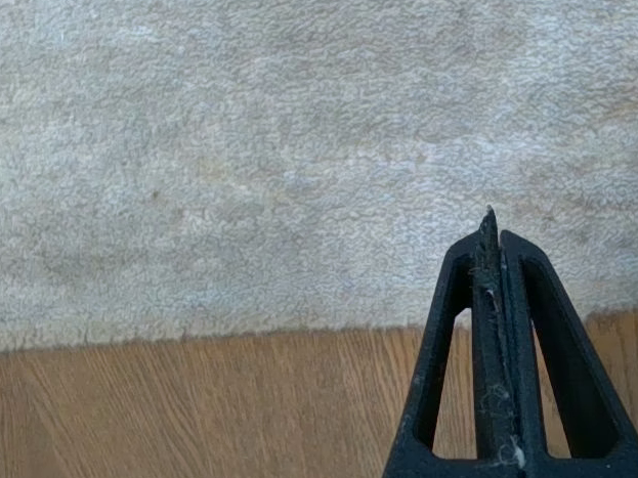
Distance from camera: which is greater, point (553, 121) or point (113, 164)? Point (113, 164).
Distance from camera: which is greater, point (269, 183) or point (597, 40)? Point (269, 183).
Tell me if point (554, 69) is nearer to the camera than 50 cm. Yep.
